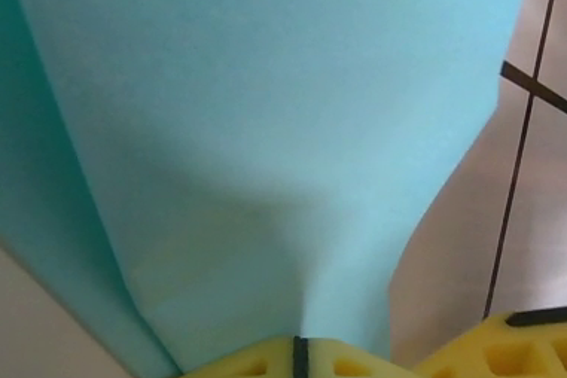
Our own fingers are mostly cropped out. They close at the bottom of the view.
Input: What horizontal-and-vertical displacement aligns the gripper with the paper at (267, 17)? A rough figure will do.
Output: 0.00 m to the left / 0.05 m up
